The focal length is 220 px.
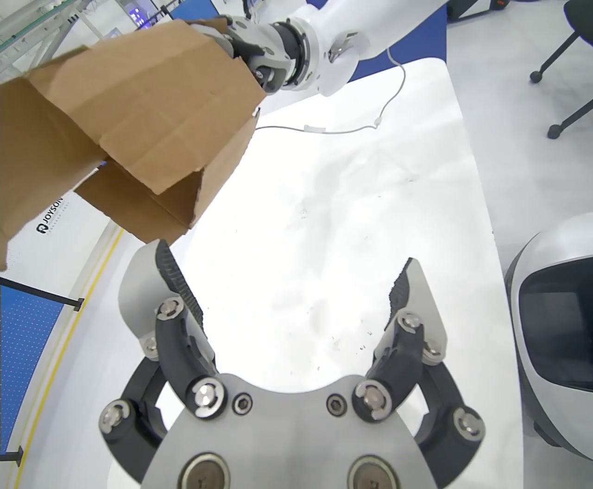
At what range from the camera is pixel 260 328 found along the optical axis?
0.36m

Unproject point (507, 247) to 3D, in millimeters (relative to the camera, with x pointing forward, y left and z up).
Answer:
(817, -856, 10)

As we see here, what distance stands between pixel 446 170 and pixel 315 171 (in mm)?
240

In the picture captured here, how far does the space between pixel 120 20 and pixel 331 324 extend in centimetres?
749.3

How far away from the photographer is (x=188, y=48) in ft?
0.44

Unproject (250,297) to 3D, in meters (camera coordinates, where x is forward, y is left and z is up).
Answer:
(0.403, 0.069, -0.087)

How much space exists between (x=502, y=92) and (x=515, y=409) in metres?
1.66

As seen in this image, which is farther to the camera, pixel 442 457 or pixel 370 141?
pixel 370 141

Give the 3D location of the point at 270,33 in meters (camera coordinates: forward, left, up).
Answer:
(0.211, 0.019, 0.219)

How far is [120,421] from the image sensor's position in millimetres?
63

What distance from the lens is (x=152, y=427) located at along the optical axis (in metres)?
0.07

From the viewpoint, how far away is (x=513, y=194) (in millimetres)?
878

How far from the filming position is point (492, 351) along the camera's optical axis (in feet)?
0.74

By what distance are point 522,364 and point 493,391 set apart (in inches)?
17.95

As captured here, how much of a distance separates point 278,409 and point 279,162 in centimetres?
55.3

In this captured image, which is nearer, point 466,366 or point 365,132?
point 466,366

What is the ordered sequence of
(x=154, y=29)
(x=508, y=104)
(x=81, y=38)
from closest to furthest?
(x=154, y=29) → (x=508, y=104) → (x=81, y=38)

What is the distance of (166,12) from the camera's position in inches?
117.06

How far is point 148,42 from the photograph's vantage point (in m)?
0.12

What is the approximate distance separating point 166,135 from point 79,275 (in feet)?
10.02

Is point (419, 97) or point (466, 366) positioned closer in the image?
point (466, 366)

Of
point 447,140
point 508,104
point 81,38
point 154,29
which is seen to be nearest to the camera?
point 154,29

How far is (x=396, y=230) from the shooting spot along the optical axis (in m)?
0.34
